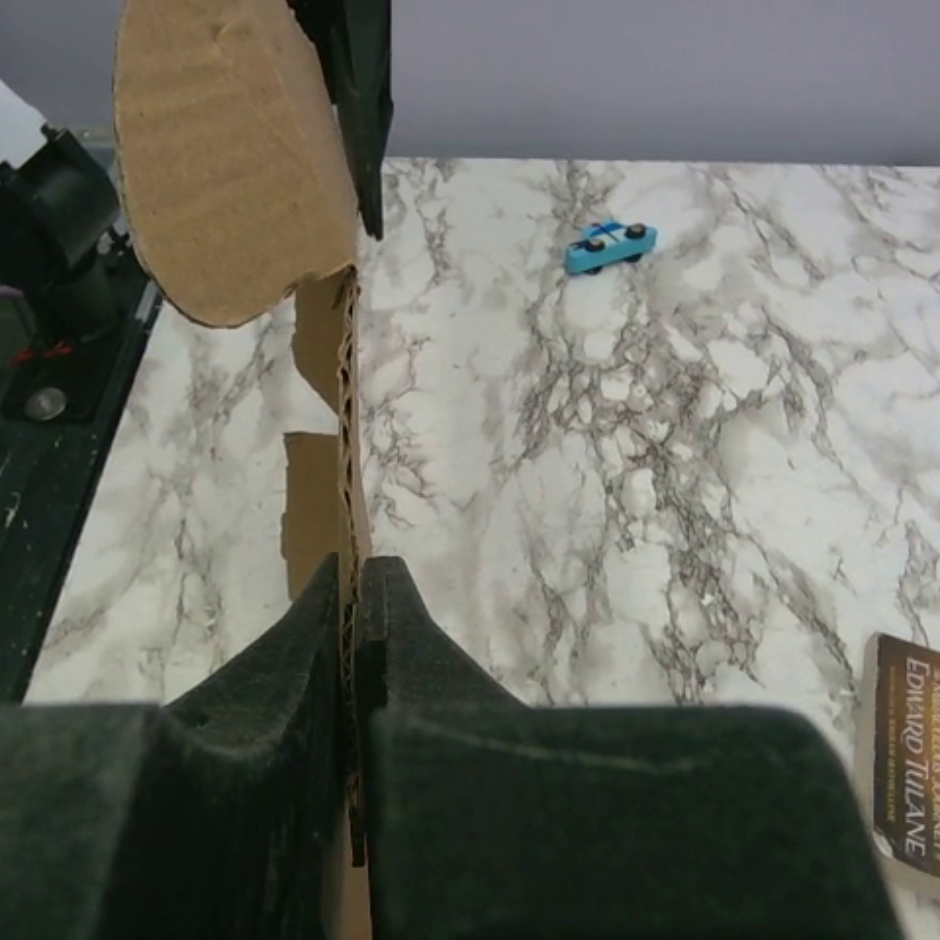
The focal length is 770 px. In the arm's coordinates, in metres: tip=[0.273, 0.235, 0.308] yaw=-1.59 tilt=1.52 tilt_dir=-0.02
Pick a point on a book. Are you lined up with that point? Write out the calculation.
Book: pixel (939, 715)
Spot straight below the gripper: (384, 857)
Offset right in the picture ≈ 0.294 m
Offset up in the picture ≈ 0.059 m
Picture right, in the arm's axes = (cos(yaw), sin(yaw)) = (cos(-1.59), sin(-1.59)) = (-0.019, -1.000)
Picture up, in the arm's axes = (-sin(yaw), cos(yaw)) = (1.000, -0.019)
Move = offset right · picture right + offset up · picture up = 0.294 · (-0.019, -1.000) + 0.059 · (1.000, -0.019) = (0.053, -0.295) m
Target = tip + move = (0.273, 0.235) + (0.053, -0.295) = (0.326, -0.060) m
Length of the move = √(0.053² + (-0.295)²) = 0.300 m
Lined up (within 0.02 m)? 0.300 ≥ 0.02, so no
